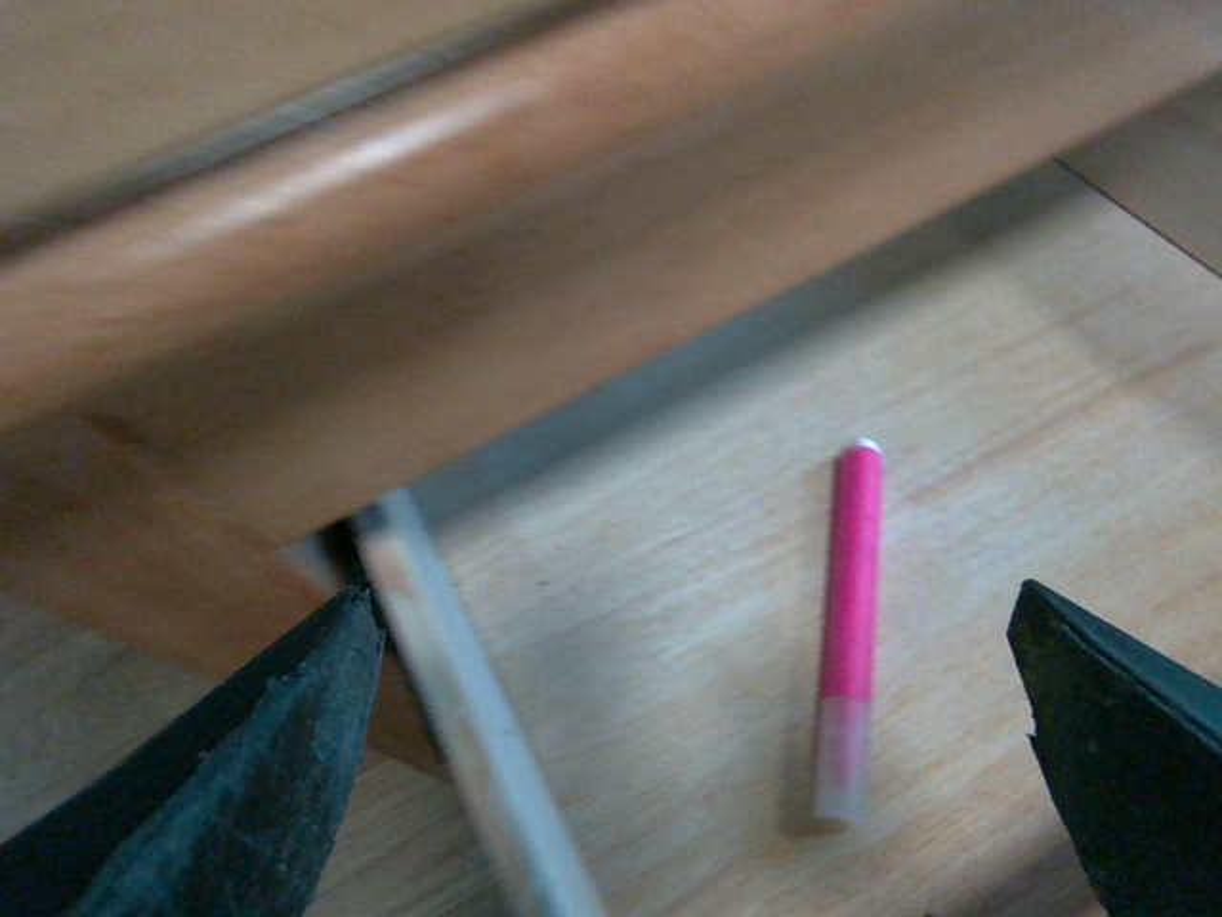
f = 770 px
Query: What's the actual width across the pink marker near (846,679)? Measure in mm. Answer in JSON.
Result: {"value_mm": 16}
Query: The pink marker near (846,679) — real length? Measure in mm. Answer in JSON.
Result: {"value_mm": 129}
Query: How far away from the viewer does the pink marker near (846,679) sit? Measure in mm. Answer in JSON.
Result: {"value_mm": 241}
